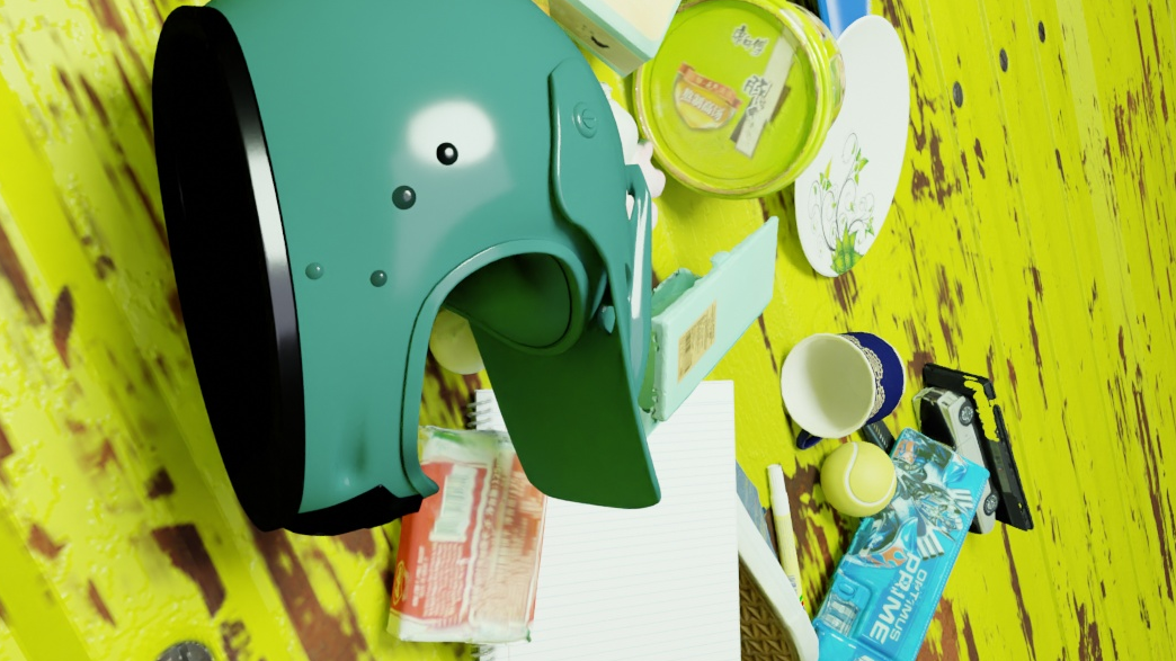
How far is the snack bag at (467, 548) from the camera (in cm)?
56.6
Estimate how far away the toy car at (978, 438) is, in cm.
107.3
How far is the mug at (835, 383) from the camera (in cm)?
88.5
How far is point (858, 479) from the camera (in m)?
0.868
